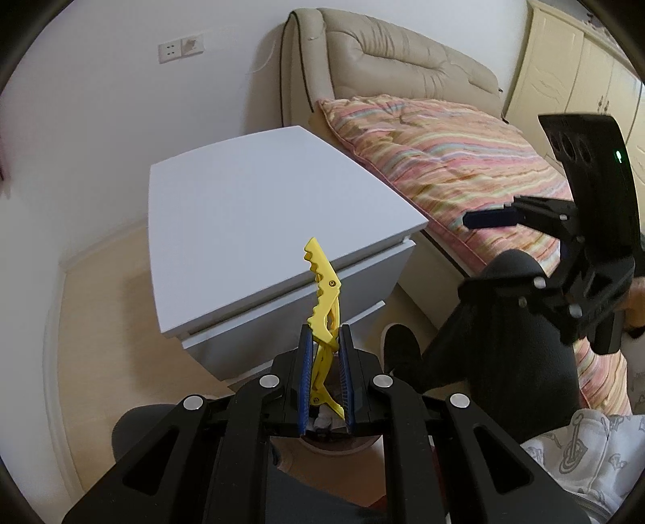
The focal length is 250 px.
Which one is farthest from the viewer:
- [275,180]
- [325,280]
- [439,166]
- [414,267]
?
[414,267]

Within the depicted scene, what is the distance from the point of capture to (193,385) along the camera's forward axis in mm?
591

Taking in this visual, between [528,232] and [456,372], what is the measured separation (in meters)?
0.409

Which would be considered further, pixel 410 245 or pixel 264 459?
pixel 410 245

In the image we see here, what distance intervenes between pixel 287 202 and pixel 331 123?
53.4 cm

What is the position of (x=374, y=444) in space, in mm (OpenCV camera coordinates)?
(129, 450, 531)

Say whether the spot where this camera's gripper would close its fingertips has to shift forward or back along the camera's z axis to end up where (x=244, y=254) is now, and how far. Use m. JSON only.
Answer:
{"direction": "forward", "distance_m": 0.124}

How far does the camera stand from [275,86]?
0.814 m

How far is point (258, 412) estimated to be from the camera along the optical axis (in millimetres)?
63

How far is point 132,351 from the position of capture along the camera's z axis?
23.95 inches

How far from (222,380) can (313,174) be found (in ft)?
1.160

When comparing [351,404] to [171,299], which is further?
[171,299]

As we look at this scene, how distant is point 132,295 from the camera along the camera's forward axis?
28.67 inches

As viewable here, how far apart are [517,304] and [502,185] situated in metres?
0.726

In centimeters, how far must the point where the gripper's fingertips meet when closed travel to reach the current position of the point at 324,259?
4.2

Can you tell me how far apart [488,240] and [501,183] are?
0.361 metres

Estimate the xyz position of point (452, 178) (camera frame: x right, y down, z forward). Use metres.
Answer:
(0.319, -0.238, 0.536)

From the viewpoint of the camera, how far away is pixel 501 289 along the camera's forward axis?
11.0 centimetres

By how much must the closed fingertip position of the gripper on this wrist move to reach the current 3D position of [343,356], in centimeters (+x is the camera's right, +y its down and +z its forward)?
(0.7, -0.2, -3.6)

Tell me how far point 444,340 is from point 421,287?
0.270 m

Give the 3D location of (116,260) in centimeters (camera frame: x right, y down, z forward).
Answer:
(-93.0, -5.8, 81.2)

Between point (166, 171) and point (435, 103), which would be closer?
point (166, 171)

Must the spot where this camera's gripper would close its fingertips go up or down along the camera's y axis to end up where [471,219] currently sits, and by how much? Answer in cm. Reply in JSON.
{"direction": "up", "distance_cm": 8.4}

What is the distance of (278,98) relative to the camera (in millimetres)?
866

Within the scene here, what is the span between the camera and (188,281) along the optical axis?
226 millimetres

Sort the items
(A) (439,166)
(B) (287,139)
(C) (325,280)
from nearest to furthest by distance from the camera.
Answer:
1. (C) (325,280)
2. (B) (287,139)
3. (A) (439,166)

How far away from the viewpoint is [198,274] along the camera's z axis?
0.232 meters
